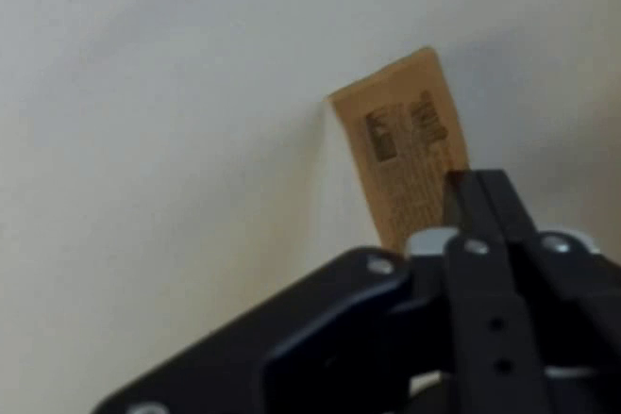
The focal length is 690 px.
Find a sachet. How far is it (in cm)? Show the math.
Pixel: (404, 139)
Edges: (356, 170), (461, 131)
Size in the image = sqrt((461 - 356)**2 + (170 - 131)**2) = 112 px
Physical size ~ 3.1 cm
Distance from the camera = focal length * physical size / size in the image = 690 * 3.1 / 112 = 19.1 cm
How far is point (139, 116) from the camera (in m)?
0.205
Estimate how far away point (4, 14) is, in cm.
18.9
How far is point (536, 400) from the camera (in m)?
0.080
